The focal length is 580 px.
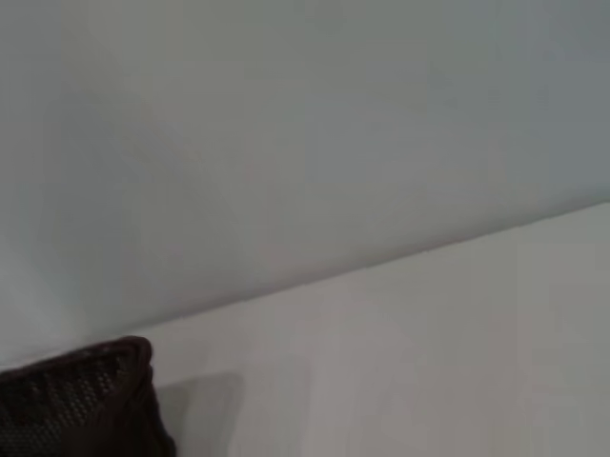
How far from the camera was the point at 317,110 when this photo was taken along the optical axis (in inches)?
19.75

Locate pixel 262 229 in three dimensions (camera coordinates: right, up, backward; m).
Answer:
(-0.050, 0.000, -0.591)

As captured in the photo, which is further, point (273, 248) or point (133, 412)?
point (273, 248)

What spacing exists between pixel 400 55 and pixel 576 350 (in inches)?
10.05

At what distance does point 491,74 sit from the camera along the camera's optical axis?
0.461 m

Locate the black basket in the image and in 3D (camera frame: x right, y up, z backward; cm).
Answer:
(77, 400), at (-20.3, -14.8, -50.5)

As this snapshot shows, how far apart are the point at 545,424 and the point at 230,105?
0.350 metres

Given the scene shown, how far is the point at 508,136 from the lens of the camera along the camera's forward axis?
0.489 metres

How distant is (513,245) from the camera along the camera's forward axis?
51.0 cm

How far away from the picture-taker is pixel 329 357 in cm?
50.1

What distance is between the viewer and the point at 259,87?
49.7 cm

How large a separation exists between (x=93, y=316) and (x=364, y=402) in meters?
0.416

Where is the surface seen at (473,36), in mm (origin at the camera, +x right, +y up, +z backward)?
(124, 149, -447)

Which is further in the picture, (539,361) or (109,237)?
(109,237)

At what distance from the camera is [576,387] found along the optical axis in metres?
0.367

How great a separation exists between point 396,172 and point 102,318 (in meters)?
0.417

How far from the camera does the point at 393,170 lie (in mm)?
525

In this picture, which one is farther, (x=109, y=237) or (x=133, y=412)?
(x=109, y=237)
